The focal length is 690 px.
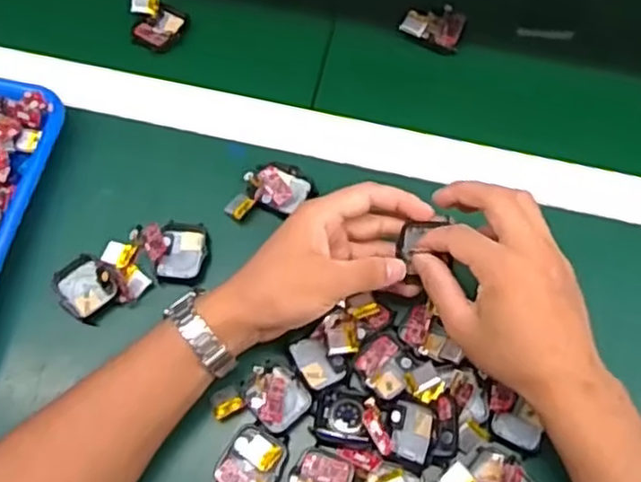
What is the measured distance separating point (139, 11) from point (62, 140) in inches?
5.53

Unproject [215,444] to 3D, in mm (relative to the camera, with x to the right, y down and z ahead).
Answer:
(-69, 134, 452)

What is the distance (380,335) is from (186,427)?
14.5 cm

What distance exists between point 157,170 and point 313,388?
0.210m

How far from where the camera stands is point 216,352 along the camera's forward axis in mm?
423

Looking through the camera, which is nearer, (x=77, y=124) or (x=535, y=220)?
(x=535, y=220)

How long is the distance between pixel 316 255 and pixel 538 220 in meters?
0.136

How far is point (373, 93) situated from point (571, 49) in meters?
0.718

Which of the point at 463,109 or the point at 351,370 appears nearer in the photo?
the point at 351,370

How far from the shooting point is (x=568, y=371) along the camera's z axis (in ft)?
1.262

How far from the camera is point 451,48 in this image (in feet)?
1.907

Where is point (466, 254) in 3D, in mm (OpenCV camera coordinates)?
(87, 8, 409)

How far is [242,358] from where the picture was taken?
18.18 inches

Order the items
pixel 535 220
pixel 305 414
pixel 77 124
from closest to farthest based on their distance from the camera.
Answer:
pixel 535 220, pixel 305 414, pixel 77 124

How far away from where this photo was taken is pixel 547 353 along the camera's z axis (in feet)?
1.261

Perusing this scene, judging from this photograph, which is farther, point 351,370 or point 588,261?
point 588,261

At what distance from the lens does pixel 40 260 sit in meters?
0.500

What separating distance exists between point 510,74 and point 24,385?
1.479ft

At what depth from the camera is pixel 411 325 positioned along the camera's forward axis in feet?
1.564

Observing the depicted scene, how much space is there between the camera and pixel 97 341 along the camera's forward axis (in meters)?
0.494

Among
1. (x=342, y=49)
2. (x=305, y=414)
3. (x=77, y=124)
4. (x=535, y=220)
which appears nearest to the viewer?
(x=535, y=220)

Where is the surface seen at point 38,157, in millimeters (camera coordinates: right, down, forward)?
(-207, -61, 515)

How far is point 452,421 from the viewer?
1.438 feet
